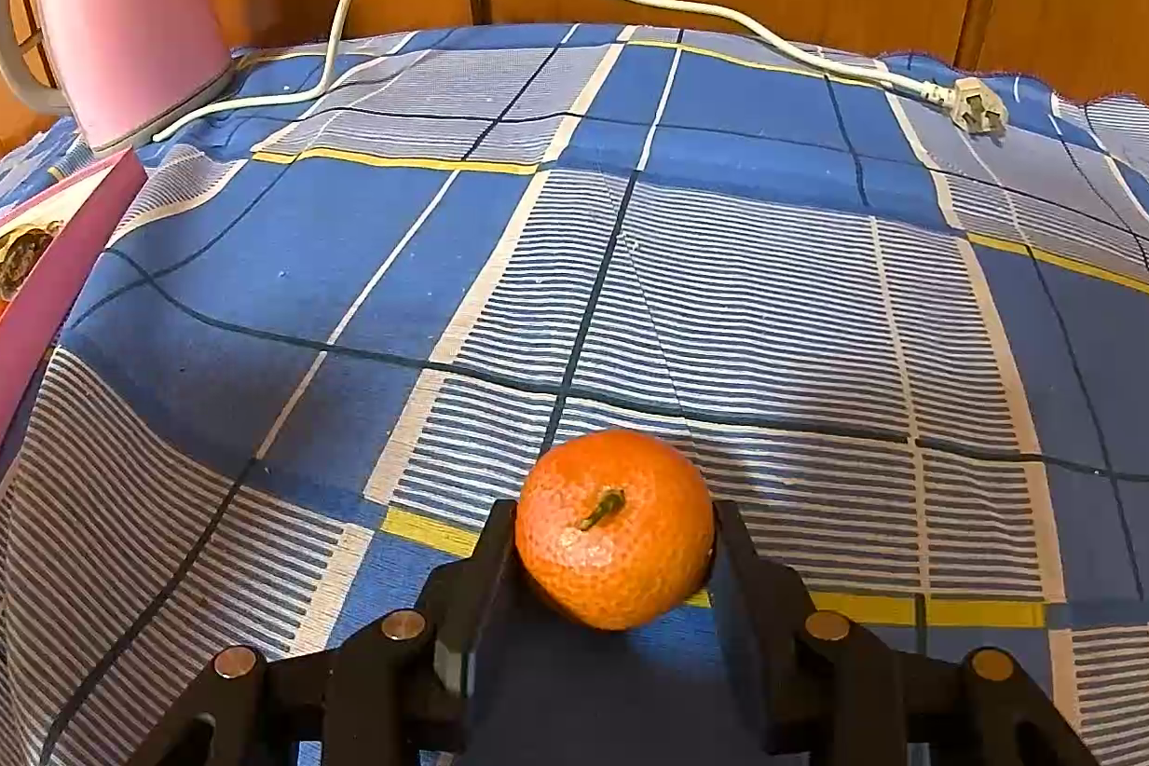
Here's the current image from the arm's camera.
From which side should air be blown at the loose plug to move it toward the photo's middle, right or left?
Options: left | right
right
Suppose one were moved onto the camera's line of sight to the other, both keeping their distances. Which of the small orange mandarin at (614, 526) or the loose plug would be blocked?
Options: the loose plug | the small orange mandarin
the loose plug
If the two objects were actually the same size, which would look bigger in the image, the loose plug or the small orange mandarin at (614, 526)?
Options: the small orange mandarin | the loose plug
the small orange mandarin
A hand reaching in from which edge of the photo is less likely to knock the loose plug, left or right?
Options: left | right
left
